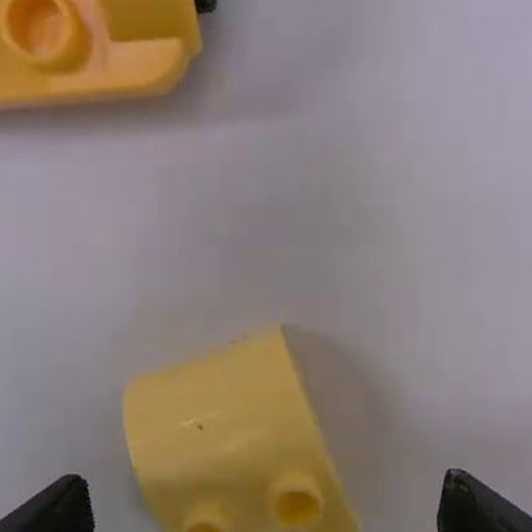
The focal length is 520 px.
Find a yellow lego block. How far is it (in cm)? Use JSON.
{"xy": [234, 471], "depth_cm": 8.0}
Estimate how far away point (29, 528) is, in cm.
7.2
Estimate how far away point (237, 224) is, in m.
0.093
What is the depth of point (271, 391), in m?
0.082
